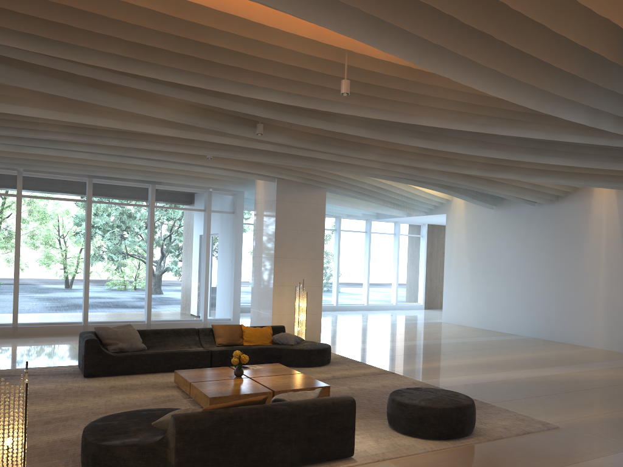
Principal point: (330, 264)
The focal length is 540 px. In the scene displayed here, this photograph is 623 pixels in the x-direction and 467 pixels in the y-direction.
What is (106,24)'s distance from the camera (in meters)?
4.51

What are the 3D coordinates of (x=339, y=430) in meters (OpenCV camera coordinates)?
(0.09, 1.51, 4.89)

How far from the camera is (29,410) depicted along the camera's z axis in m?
6.14

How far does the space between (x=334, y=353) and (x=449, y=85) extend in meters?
6.09

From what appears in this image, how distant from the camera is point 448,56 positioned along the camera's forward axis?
4761mm

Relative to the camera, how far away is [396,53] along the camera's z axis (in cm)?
433

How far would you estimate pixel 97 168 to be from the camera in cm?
1145

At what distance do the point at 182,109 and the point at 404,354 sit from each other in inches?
261

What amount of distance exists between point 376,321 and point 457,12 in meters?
13.5

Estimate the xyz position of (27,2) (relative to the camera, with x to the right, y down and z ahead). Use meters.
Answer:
(-2.34, -2.03, 4.17)

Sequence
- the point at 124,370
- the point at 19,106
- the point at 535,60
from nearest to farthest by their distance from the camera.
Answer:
the point at 535,60, the point at 19,106, the point at 124,370

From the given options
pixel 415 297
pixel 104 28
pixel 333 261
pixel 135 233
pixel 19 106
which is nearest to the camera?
pixel 104 28

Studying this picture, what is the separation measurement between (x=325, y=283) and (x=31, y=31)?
16.0 m

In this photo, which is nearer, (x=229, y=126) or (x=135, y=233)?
(x=229, y=126)

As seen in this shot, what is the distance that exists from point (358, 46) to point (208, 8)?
150cm

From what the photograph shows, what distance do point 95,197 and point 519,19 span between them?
10.6 metres

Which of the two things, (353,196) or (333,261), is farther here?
(333,261)

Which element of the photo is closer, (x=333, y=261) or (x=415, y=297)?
(x=333, y=261)

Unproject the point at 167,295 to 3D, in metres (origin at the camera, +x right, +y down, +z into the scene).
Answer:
(-4.01, 0.77, 13.26)

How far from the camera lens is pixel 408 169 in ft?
32.4

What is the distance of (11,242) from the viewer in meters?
11.6

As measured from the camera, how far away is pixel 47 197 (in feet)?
38.8

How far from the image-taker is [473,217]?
16.4 m
